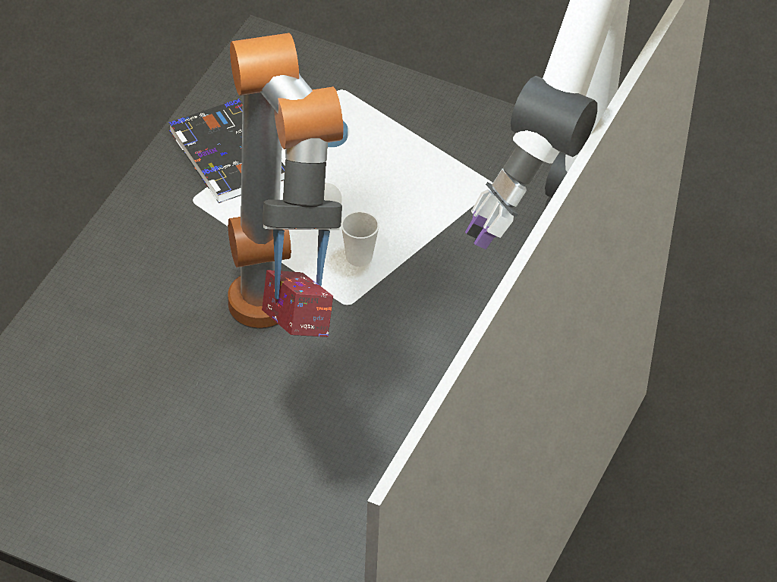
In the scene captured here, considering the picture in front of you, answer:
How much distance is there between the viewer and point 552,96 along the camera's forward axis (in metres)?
4.301

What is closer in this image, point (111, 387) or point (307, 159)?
point (307, 159)

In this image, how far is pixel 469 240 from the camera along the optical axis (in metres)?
4.886

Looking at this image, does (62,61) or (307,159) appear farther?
(62,61)

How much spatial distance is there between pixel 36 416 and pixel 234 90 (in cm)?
92.3

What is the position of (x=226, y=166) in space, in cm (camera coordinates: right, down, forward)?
(-31.6, -24.4, 497.1)

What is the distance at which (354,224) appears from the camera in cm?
482.2

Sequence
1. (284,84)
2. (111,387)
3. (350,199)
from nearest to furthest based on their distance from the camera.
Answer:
(284,84), (111,387), (350,199)

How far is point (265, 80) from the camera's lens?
420.3cm

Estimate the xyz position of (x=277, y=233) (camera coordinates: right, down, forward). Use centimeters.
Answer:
(-18.6, -9.7, 425.6)

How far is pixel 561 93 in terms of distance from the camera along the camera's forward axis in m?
4.307

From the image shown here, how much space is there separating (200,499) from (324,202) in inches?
22.84

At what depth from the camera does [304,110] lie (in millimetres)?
4196

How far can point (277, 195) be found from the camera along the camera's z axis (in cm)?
449.5

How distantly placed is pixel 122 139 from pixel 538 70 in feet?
3.421

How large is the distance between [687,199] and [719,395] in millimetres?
606

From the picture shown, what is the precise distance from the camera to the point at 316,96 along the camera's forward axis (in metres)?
4.211
